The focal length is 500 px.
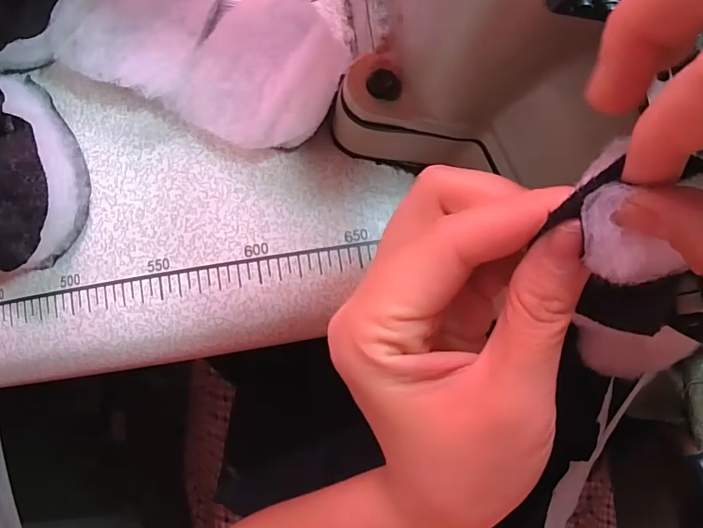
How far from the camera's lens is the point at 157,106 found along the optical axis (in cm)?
23.1

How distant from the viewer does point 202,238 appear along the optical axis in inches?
9.36

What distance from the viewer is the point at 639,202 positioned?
0.315ft

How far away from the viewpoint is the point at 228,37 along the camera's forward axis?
23.3 cm

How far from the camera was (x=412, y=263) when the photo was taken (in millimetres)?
124

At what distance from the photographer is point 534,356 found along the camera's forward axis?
117mm

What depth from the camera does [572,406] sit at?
0.957ft

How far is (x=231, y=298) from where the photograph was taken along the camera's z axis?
23.7cm

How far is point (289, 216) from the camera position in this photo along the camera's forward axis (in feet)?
0.807

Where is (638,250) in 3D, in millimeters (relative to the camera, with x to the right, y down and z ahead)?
(65, -3, 100)
